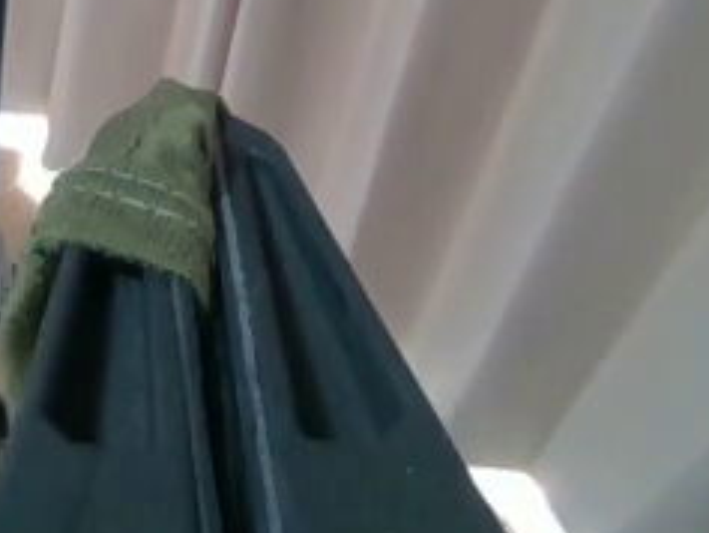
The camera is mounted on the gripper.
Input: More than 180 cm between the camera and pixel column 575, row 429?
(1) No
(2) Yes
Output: (1) No
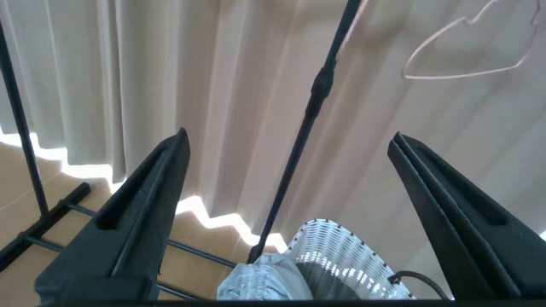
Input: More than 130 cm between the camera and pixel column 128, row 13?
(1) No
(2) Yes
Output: (1) No
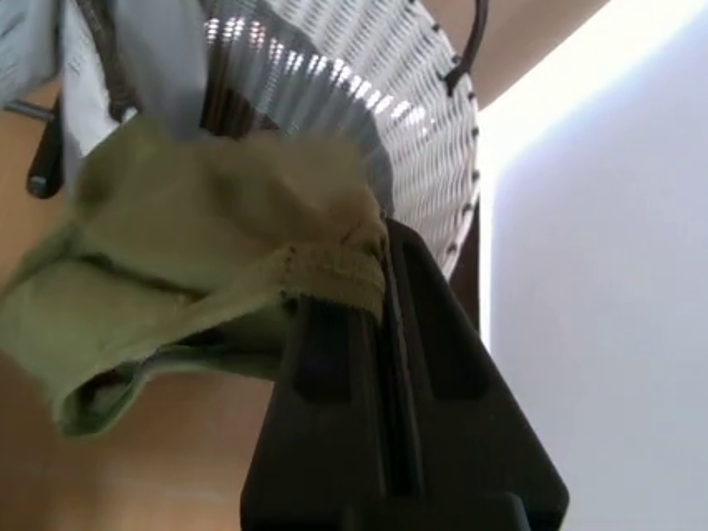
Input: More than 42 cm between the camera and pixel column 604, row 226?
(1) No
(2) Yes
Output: (2) Yes
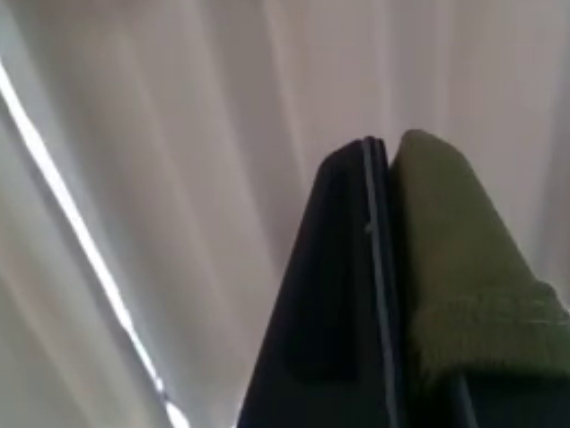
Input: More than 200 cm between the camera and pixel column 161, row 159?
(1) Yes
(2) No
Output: (2) No
